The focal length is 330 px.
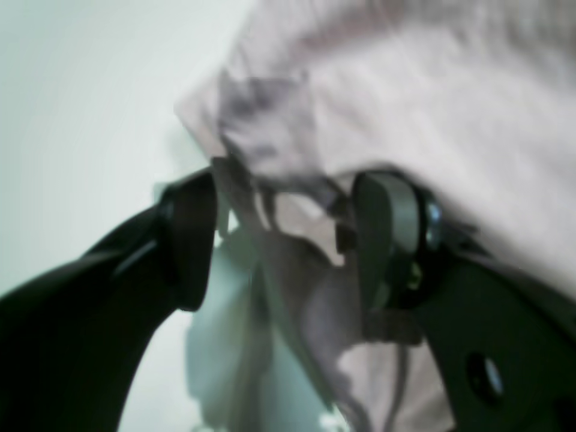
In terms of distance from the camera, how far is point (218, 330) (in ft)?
0.577

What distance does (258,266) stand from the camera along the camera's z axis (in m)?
0.162

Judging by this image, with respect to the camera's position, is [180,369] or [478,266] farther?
[180,369]

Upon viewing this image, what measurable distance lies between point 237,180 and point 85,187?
10.1 cm

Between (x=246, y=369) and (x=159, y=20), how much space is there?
7.59 inches

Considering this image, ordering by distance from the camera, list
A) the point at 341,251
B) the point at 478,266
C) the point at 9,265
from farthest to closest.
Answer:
the point at 9,265 → the point at 341,251 → the point at 478,266

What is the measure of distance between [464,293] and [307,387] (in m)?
0.122

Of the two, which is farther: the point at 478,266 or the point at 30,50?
the point at 30,50

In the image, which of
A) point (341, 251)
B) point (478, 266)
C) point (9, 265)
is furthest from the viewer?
point (9, 265)

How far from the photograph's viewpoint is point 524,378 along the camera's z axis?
2.15 inches

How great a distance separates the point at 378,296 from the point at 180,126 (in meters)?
0.139

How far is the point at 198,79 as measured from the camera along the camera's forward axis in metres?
0.172

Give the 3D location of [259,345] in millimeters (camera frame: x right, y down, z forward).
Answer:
(-15, 68, 170)

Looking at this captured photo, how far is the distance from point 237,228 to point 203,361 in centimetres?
7.9

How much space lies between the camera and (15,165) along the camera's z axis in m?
0.204

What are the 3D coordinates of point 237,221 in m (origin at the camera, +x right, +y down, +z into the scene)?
(-0.025, 0.003, 0.161)

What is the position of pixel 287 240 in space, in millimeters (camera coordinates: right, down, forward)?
(0, 12, 153)

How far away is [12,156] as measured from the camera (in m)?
0.204

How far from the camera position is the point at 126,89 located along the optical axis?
0.183 m

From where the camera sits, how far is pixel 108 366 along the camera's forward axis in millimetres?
67

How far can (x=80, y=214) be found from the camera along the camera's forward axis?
0.638 ft

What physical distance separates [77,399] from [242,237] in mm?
106
